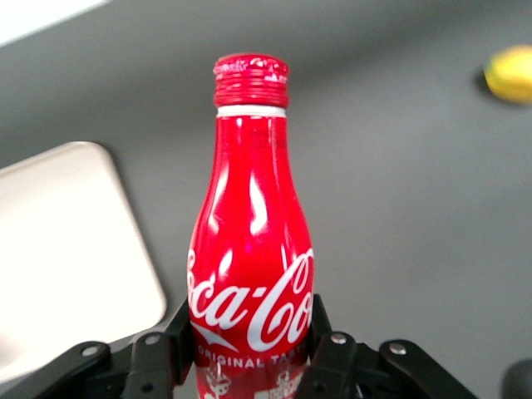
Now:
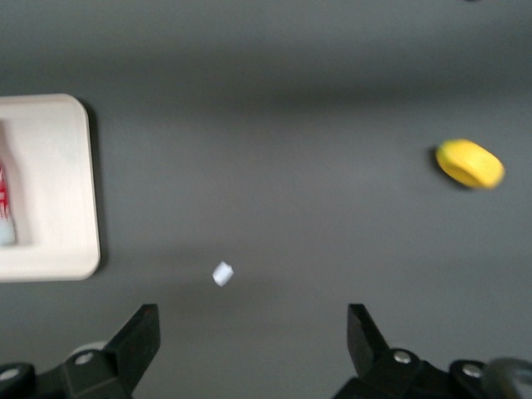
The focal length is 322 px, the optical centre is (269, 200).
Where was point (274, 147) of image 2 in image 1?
[314, 125]
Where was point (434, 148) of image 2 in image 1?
[482, 71]
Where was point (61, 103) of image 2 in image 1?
[75, 153]
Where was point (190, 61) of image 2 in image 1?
[198, 65]
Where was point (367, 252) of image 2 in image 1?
[446, 203]
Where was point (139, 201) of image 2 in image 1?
[189, 228]
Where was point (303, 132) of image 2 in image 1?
[339, 100]
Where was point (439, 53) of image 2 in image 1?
out of view
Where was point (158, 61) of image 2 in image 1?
[163, 75]
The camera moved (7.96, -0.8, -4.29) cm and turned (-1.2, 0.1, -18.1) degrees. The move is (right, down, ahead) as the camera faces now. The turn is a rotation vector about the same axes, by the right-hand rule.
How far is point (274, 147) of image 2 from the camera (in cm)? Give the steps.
Match in image 1: (314, 125)
Lens distortion: small
With the camera's turn undone = (314, 125) rotated by (1.2, -0.1, 18.1) degrees = (336, 136)
Parallax in x = 336 - 274 = 62 px
Pixels from centre = 336 - 269 = 67 px
Depth = (focal length · move right - pixels from centre · move ahead) / parallax = (322 · 7.96 - 67 · (-4.29)) / 62 = (2563.12 - (-287.43)) / 62 = 2850.55 / 62 = 46.0 cm
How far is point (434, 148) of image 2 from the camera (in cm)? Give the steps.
Match in image 1: (482, 71)
Lens distortion: small
With the camera's turn undone = (482, 71) rotated by (1.2, -0.1, 18.1) degrees = (513, 137)
Parallax in x = 513 - 434 = 79 px
Pixels from centre = 513 - 269 = 244 px
Depth = (focal length · move right - pixels from centre · move ahead) / parallax = (322 · 7.96 - 244 · (-4.29)) / 79 = (2563.12 - (-1046.76)) / 79 = 3609.88 / 79 = 45.7 cm
